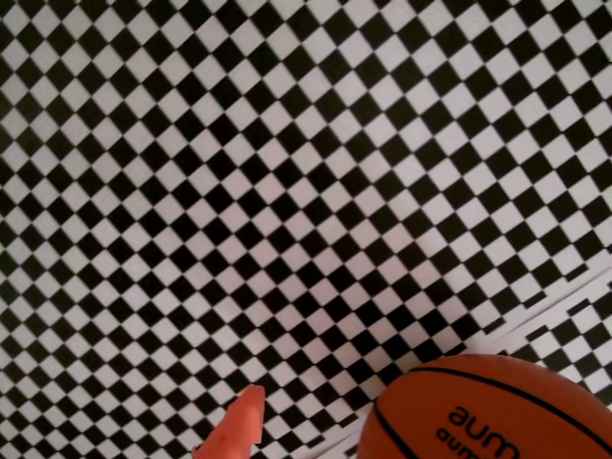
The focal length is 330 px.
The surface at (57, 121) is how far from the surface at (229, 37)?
~6.5 cm
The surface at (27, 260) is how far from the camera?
~12.5 cm
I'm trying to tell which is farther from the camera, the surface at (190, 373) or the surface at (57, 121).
the surface at (190, 373)
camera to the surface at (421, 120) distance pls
~10.9 cm
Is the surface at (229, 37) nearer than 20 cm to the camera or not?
yes
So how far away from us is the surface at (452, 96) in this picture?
~10.7 cm
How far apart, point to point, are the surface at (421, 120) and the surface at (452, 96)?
~1.2 cm
